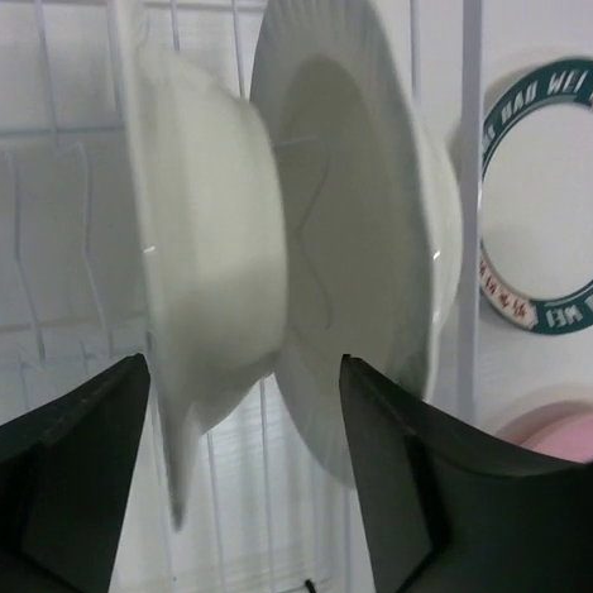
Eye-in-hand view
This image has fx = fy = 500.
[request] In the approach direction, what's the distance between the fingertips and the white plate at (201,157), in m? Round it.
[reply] 0.02
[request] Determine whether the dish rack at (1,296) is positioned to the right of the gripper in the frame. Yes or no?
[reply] No
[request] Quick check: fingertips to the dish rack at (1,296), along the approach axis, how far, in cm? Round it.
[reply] 8
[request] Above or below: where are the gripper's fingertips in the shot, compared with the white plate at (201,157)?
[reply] Below
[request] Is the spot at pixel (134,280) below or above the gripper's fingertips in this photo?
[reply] Above
